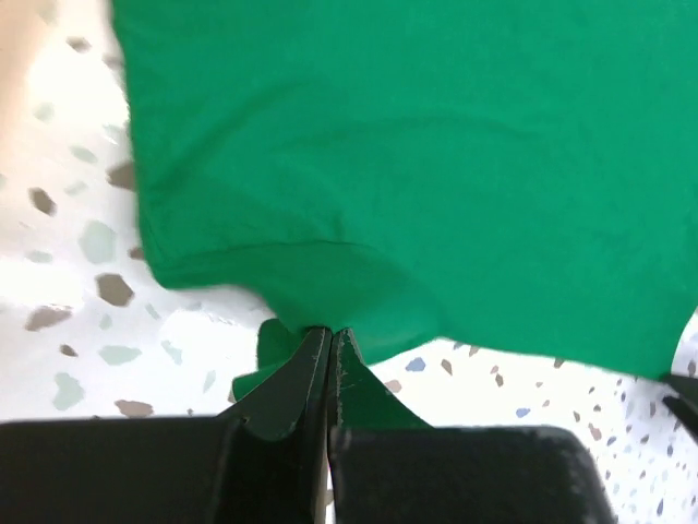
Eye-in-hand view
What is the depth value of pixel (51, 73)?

0.215 m

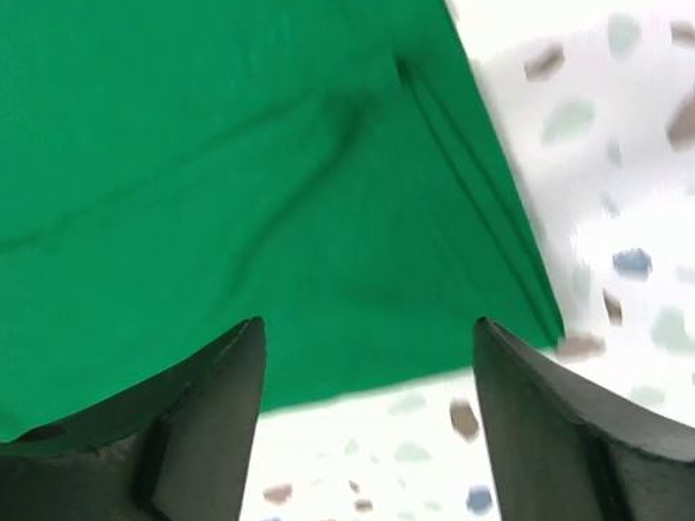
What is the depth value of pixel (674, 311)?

0.206 m

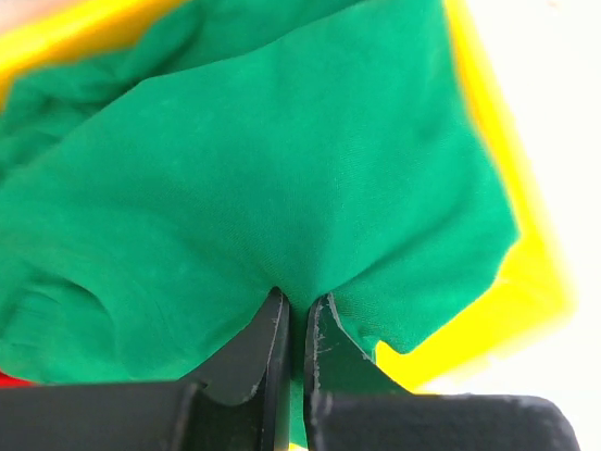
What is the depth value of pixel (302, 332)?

0.104 m

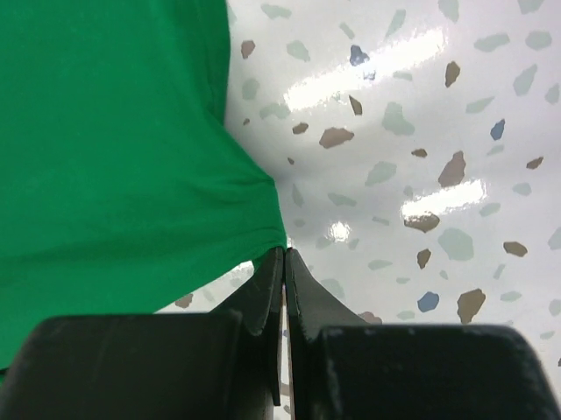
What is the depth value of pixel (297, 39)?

0.202 m

